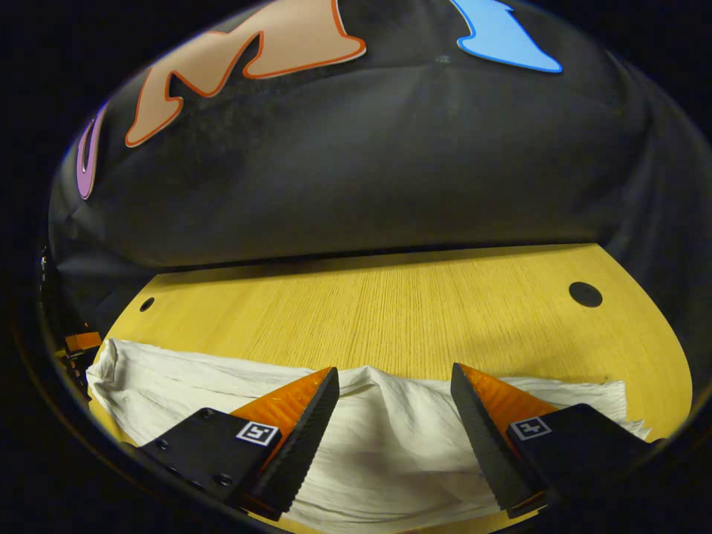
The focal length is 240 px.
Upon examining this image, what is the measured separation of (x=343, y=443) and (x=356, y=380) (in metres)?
0.065

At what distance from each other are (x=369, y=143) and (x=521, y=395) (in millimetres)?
263

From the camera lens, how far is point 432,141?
0.674 ft

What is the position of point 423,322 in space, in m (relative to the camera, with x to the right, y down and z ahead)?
(0.070, 0.067, 0.236)

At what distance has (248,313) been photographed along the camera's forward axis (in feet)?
1.005

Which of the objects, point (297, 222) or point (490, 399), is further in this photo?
point (297, 222)

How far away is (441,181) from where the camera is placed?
0.763ft

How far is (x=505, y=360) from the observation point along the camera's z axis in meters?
0.171

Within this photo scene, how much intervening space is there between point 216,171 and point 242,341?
23.7 cm

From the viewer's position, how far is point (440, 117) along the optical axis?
18.8 cm

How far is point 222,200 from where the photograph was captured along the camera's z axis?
263mm

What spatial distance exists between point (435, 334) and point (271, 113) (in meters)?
0.318

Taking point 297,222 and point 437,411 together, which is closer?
point 437,411

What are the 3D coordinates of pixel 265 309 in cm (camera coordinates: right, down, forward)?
(-12.6, 6.4, 30.6)

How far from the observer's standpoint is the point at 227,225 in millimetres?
288

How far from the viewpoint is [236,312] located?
0.312 m

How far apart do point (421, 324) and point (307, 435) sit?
0.184 m

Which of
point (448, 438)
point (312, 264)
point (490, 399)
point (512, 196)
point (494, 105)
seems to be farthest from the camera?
point (312, 264)

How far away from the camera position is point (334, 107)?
19.4cm

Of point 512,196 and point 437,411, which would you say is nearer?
point 437,411

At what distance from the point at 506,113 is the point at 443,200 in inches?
5.75

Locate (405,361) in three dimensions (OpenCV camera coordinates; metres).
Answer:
(0.043, 0.099, 0.201)

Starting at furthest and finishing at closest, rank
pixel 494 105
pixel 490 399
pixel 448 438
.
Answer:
pixel 494 105, pixel 448 438, pixel 490 399
